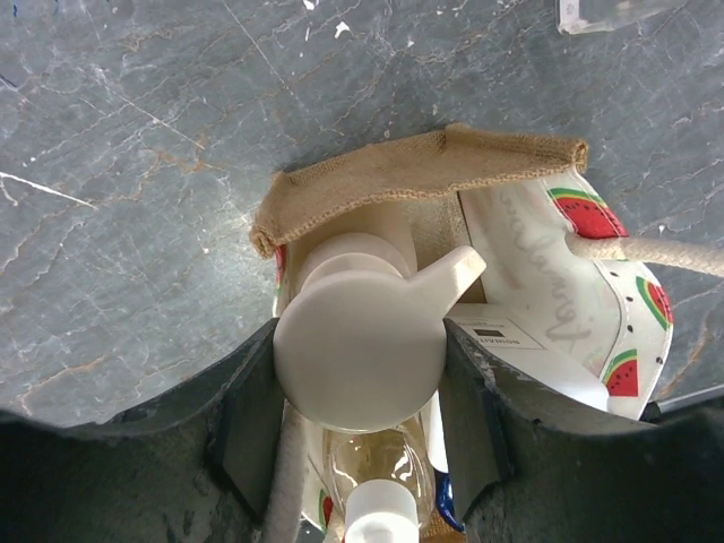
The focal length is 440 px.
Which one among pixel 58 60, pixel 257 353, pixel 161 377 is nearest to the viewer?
pixel 257 353

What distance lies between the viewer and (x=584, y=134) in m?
0.312

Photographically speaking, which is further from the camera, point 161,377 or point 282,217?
point 161,377

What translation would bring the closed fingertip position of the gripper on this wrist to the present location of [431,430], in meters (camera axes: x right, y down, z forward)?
(0.029, 0.049, 0.039)

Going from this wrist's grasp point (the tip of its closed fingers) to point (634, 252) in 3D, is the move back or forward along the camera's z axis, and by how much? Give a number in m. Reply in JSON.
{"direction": "forward", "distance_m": 0.028}

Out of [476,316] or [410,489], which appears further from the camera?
[476,316]

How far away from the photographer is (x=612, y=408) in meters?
0.224

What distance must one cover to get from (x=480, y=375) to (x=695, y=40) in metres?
0.337

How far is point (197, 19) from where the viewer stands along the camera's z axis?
0.279 metres

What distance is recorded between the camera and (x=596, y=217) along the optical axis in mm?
182

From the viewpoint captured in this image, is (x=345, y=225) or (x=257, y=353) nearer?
(x=257, y=353)

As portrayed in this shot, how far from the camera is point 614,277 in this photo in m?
0.216

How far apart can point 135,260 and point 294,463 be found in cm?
25.5

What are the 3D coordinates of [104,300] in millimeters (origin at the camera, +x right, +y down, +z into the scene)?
(-197, 22, 327)

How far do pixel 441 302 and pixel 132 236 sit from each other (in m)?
0.273

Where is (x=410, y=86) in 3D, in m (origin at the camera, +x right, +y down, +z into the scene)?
(0.028, -0.124, 0.297)

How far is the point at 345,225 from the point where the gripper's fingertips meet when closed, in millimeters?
49

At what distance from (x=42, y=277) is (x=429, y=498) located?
0.308 meters

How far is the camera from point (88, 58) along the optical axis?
28.2 cm

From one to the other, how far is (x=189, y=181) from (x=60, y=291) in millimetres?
130

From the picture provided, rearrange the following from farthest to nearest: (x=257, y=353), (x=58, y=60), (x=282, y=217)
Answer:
1. (x=58, y=60)
2. (x=282, y=217)
3. (x=257, y=353)

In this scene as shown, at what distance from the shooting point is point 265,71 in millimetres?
290

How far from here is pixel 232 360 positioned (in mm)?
105

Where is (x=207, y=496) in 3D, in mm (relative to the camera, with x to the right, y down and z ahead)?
(-27, 38, 73)

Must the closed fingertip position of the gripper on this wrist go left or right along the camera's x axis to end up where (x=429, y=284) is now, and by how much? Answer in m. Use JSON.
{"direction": "right", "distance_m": 0.019}

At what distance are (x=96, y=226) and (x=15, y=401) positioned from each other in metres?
0.163

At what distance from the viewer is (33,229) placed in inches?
12.20
